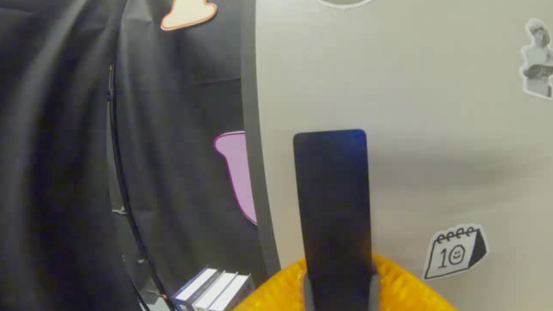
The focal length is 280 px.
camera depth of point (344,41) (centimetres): 15.0
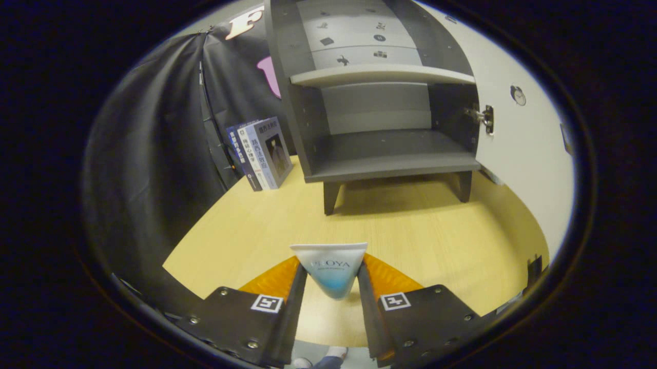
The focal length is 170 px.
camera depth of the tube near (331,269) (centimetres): 11.9
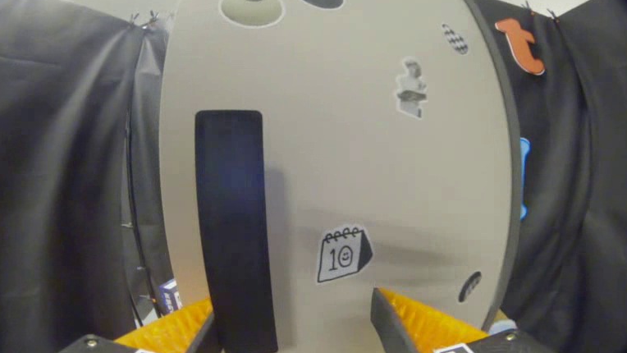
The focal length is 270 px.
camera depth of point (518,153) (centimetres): 27.0
